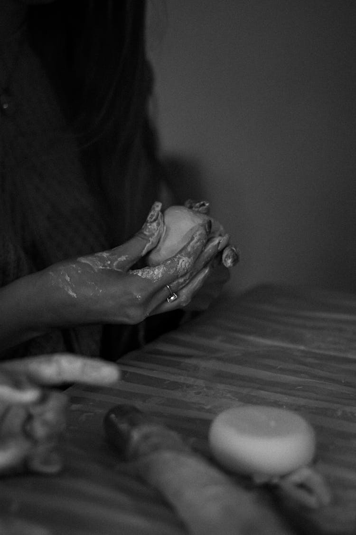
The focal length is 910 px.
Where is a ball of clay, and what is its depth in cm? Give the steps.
Pixel: (262, 440)
Edges: (209, 436), (314, 444)
Span in the image = sqrt((314 - 209)^2 + (444 - 436)^2) = 105 px
Physical span: about 7.5 cm
Distance = focal length * physical span / span in the image = 910 * 7.5 / 105 = 65.0 cm
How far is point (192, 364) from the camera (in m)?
0.852
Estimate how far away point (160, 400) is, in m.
0.770
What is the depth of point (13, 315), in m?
0.824
